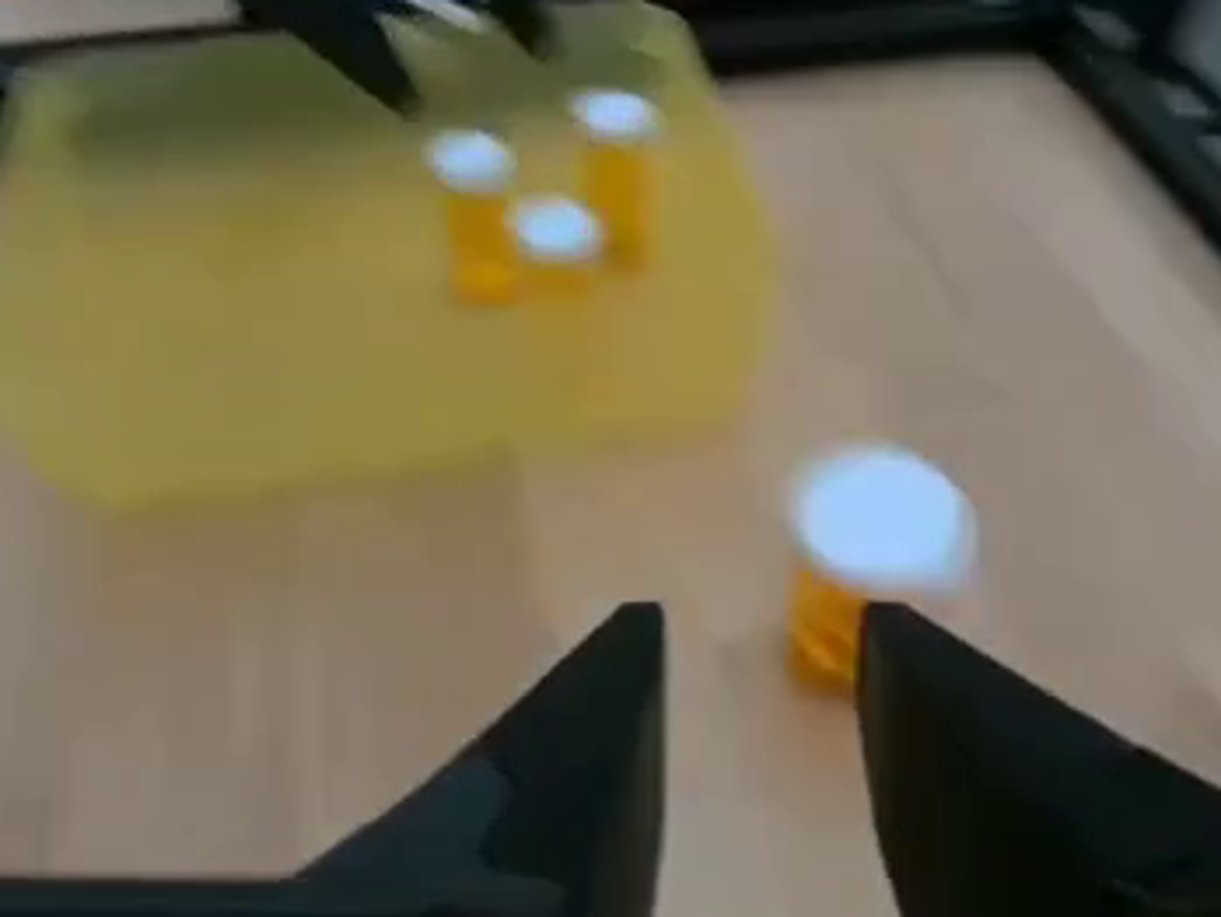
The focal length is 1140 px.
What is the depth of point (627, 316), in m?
0.35
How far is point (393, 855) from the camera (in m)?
0.06
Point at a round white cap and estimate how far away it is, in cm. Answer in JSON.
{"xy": [554, 229], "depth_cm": 37.1}
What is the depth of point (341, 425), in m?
0.36
